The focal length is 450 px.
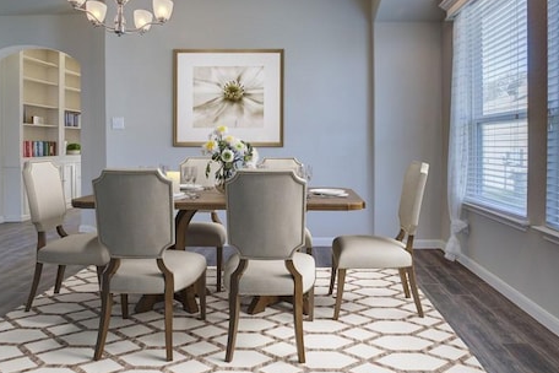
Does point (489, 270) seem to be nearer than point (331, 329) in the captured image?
No

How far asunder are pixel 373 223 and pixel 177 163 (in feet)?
7.32

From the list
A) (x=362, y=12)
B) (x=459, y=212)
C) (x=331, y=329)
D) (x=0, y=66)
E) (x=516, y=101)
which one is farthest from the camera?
(x=0, y=66)

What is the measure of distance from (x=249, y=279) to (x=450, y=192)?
8.44 ft

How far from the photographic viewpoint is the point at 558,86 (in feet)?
8.69

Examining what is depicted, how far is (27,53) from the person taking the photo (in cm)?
673

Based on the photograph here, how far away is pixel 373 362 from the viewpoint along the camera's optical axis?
2.27 metres

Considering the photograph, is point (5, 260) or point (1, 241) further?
point (1, 241)

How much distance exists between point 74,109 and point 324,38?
16.9 ft

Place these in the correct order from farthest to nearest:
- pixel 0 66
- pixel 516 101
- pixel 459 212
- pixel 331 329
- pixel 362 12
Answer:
pixel 0 66 → pixel 362 12 → pixel 459 212 → pixel 516 101 → pixel 331 329

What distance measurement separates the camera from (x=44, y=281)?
3.63 metres

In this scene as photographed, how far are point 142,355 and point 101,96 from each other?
3.70 metres

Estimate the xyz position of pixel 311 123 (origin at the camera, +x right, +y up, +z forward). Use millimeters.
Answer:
(353, 691, 4900)

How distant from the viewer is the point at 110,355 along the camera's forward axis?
233cm

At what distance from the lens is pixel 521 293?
9.94 feet

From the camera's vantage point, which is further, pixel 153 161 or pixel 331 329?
pixel 153 161

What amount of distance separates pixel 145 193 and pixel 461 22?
3.20 meters

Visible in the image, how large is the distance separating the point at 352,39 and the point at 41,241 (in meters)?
3.56

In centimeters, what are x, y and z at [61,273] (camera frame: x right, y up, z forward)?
(-151, -60, 321)

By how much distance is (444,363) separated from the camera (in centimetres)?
224

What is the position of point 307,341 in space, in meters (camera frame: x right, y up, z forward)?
(0.15, -0.84, 2.51)

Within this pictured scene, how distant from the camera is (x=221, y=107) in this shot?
4.91 m

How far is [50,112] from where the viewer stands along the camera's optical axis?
727cm
